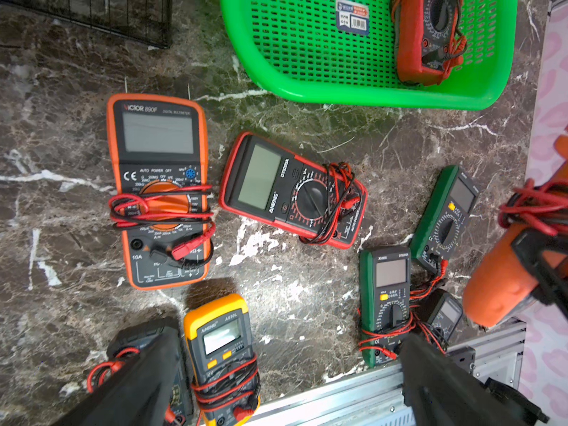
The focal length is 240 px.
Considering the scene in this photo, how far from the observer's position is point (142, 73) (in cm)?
24.3

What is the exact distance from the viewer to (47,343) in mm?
239

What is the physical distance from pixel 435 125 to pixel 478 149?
12.8 centimetres

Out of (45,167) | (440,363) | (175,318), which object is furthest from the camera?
(175,318)

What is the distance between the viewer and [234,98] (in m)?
0.277

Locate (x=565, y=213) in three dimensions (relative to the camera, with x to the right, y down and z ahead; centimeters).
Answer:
(17.0, 0.0, 14.0)

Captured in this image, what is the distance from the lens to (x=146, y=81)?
245 mm

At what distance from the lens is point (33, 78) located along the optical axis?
0.214 metres

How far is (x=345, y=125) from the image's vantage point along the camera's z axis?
1.095 ft

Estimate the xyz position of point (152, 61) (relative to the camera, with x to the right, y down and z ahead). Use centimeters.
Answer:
(-13.3, -14.4, 24.5)

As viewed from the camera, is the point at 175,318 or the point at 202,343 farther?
the point at 175,318

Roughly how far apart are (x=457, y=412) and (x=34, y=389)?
35.7 centimetres

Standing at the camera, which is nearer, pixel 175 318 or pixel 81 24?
pixel 81 24

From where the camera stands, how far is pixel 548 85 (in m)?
0.547

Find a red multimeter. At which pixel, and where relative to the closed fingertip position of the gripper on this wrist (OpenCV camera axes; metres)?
[425, 40], offset (0.178, -0.256, 0.203)

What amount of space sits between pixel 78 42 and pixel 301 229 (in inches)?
10.85

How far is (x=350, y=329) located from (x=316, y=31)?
0.400m

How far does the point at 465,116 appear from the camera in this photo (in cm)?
42.5
